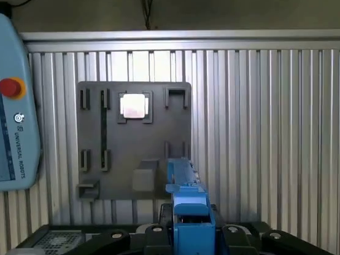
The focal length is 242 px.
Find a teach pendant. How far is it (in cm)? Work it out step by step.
Location: (0, 104)
Edges: (8, 17), (8, 190)
Apparent span = 190 - 17 = 173 px
Actual span: about 28.9 cm
Depth = focal length * actual span / apparent span = 242 * 28.9 / 173 = 40.4 cm
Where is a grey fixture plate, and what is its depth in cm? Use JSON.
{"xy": [134, 141], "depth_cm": 44.0}
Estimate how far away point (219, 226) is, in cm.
11.5
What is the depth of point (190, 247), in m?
0.111
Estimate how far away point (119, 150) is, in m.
0.440
